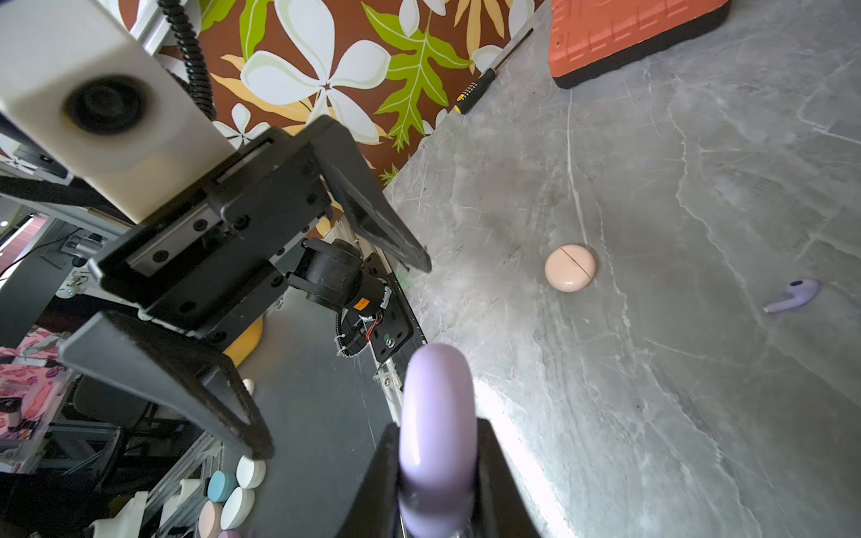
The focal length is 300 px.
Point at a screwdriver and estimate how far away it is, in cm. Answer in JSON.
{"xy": [476, 88], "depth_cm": 56.8}
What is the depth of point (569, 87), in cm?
44.5
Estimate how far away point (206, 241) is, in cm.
14.9
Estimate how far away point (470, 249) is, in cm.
44.3
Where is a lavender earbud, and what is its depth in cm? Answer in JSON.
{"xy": [437, 451], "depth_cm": 7.2}
